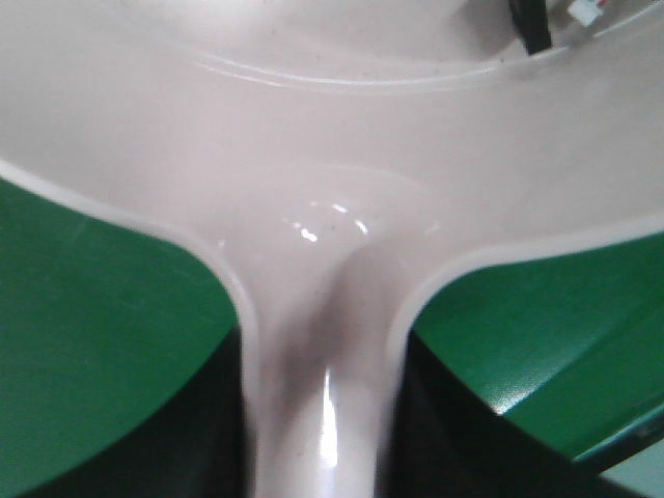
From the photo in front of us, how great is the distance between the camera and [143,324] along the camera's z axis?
0.211m

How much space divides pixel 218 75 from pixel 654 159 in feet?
0.345

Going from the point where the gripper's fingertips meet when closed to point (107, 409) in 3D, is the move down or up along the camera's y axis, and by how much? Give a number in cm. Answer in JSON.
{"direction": "down", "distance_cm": 5.8}

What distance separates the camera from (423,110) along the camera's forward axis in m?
0.134

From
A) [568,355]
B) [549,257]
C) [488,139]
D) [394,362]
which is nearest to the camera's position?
[394,362]

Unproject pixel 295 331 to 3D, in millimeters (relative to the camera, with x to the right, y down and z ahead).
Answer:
(-5, 22, 107)

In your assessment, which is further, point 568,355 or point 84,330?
point 84,330

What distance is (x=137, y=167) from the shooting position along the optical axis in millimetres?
116

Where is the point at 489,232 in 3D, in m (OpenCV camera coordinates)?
(0.040, 0.001, 0.118)

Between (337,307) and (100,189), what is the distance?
0.192ft

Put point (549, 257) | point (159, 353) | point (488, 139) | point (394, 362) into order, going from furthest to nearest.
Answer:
point (159, 353) → point (549, 257) → point (488, 139) → point (394, 362)

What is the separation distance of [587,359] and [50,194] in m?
0.186

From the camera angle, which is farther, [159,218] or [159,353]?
[159,353]

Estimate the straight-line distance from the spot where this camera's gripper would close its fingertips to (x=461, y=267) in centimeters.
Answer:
5.1

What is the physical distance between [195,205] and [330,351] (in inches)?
1.82

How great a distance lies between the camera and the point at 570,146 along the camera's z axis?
110 millimetres

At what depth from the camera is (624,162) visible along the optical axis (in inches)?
4.09

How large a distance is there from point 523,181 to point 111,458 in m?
0.094

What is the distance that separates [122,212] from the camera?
0.123 metres

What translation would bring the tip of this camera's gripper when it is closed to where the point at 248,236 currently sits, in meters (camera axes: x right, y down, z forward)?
(-0.016, -0.028, 0.000)

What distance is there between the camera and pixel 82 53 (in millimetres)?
116

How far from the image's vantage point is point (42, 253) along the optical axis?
0.201m

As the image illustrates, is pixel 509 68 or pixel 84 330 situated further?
pixel 84 330

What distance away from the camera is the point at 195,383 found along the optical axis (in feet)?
0.291

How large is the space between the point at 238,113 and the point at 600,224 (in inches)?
3.83

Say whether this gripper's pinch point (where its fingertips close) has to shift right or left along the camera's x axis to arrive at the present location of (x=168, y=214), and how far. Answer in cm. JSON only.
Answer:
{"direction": "left", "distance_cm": 3.5}

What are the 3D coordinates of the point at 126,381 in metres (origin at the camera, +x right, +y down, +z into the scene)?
(-0.086, 0.070, 0.234)
